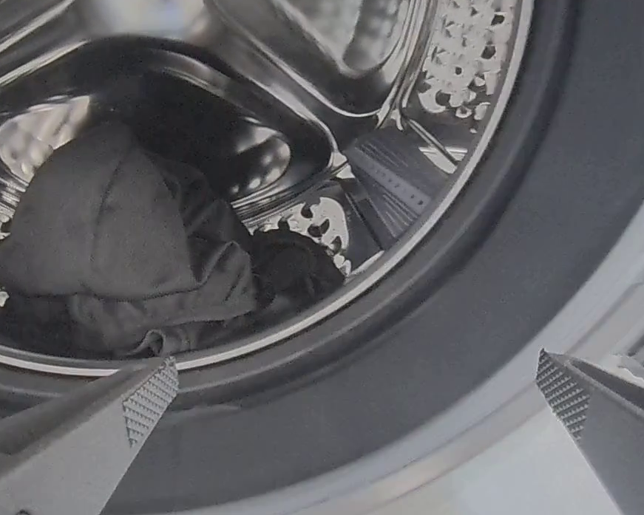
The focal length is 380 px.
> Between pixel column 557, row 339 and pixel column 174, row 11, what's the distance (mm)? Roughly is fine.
316 millimeters
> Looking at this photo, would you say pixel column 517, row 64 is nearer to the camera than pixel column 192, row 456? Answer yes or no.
Yes
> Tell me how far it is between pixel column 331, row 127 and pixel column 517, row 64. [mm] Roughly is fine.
268 millimeters
